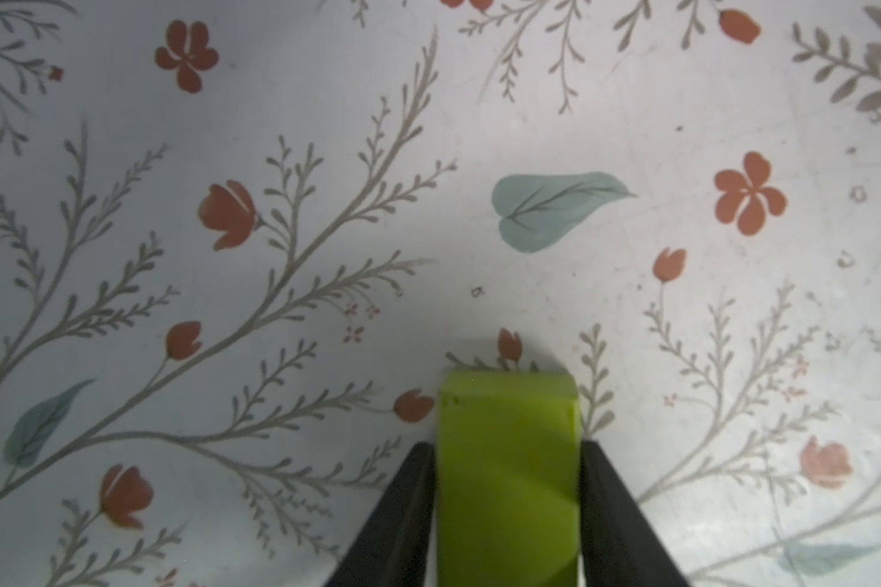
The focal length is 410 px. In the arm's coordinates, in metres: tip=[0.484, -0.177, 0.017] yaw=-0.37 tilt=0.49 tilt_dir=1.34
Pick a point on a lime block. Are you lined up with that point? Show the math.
Lime block: at (508, 498)
Where the gripper would land: (500, 462)
Gap right in the image ≈ 0.003 m
Gap up in the image ≈ -0.001 m
Image right, in the arm's axes = (cos(yaw), sin(yaw)) = (cos(-0.37), sin(-0.37)) = (0.932, -0.362)
Image up, in the arm's axes = (-sin(yaw), cos(yaw)) = (0.362, 0.932)
Move = gap right × image right + gap up × image up = 0.003 × (0.932, -0.362) + (-0.001) × (0.362, 0.932) = (0.002, -0.002) m
New position = tip + move = (0.484, -0.177) + (0.002, -0.002) = (0.486, -0.179) m
Length of the move = √(0.002² + (-0.002)²) = 0.003 m
Lined up (within 0.02 m)? 0.003 < 0.02, so yes
